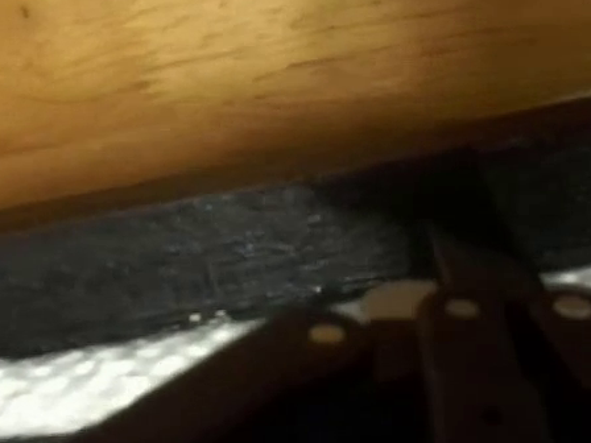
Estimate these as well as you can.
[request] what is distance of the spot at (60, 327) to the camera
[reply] 0.184 m
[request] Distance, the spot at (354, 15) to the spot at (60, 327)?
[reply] 0.092 m
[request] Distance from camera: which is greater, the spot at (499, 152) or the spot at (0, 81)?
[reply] The spot at (0, 81)
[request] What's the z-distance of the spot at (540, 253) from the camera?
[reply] 0.166 m
